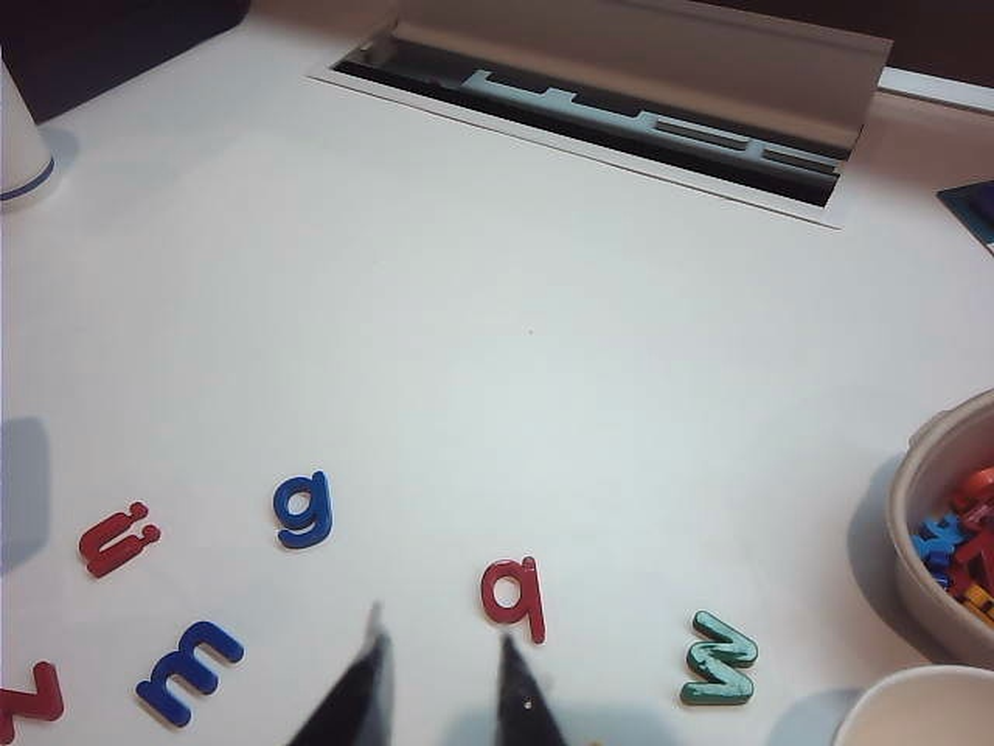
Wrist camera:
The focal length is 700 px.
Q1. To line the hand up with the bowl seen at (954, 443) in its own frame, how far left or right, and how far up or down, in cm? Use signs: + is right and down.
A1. [17.3, 8.0]

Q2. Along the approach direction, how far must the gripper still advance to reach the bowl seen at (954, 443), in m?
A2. 0.153

